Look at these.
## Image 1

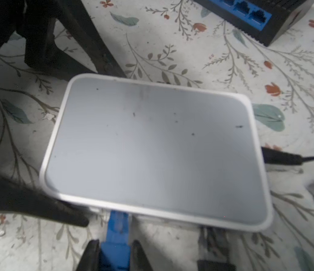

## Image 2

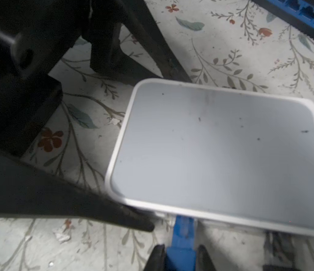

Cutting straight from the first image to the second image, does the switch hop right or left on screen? right
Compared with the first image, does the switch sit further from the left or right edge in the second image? left
